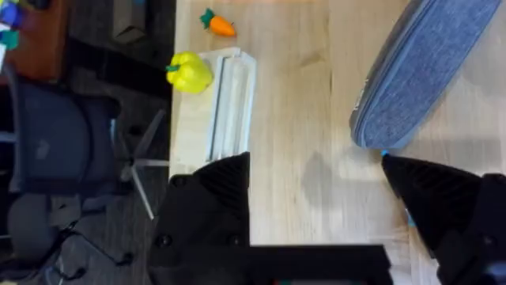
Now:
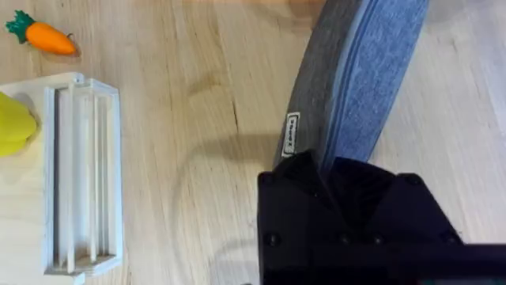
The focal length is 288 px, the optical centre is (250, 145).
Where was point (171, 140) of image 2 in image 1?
[285, 96]
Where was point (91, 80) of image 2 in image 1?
[243, 53]
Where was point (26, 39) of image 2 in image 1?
[208, 26]
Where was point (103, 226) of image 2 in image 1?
[236, 145]
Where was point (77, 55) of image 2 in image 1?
[235, 37]
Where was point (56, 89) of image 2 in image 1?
[224, 58]
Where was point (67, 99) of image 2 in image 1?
[228, 64]
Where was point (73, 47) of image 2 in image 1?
[233, 31]
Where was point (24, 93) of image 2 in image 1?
[207, 59]
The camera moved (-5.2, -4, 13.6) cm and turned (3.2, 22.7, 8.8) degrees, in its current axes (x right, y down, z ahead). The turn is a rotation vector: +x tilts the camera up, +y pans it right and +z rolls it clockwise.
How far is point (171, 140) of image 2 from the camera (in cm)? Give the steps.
In image 1: (285, 96)
Lens distortion: small
Without the rotation = (285, 96) rotated by (-3.2, -22.7, -8.8) degrees = (162, 115)
Shift in y = 115 - 140 = -25 px
Pixels from centre = 115 - 145 = -30 px
Depth = (focal length * move down - pixels from centre * move ahead) / shift = (288 * (-4) - (-30) * 13.6) / (-25) = (-1152 - (-408)) / (-25) = -744 / (-25) = 29.8 cm
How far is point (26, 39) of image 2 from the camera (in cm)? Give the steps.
In image 1: (208, 26)
Lens distortion: small
Without the rotation = (208, 26) rotated by (-3.2, -22.7, -8.8) degrees = (59, 45)
Shift in x = 59 - 26 = 33 px
Pixels from centre = 59 - 250 = -191 px
Depth = (focal length * move right - pixels from centre * move ahead) / shift = (288 * (-5.2) - (-191) * 13.6) / 33 = (-1497.6 - (-2597.6)) / 33 = 1100 / 33 = 33.3 cm
